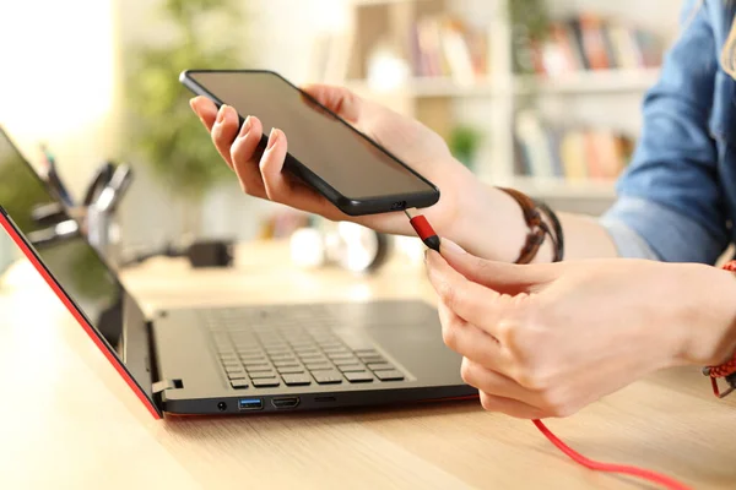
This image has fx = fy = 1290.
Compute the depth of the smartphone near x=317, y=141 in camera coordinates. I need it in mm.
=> 714mm
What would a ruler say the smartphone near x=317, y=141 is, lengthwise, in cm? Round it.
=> 15cm
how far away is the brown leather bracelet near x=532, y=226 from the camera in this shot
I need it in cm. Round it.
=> 79cm
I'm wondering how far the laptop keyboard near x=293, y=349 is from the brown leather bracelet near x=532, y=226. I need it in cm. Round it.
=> 17cm
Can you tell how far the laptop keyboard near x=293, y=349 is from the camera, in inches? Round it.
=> 29in
